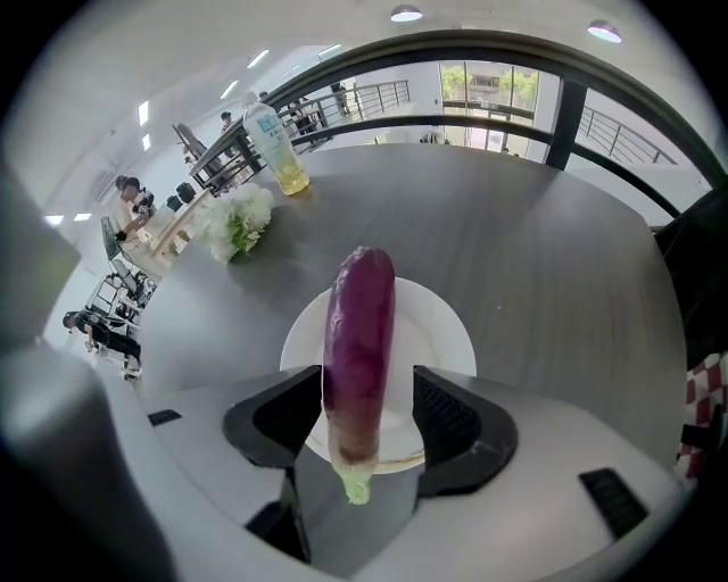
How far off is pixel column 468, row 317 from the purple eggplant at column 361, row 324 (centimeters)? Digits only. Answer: 10.0
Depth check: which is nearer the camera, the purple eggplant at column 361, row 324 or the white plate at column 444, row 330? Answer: purple eggplant
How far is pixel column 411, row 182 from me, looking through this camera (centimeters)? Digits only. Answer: 24.1
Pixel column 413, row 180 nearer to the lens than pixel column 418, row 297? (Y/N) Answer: N.
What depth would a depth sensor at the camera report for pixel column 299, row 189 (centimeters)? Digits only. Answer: 32.0
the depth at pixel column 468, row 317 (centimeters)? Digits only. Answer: 13.0
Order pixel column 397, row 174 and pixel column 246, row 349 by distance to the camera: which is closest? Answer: pixel column 246, row 349
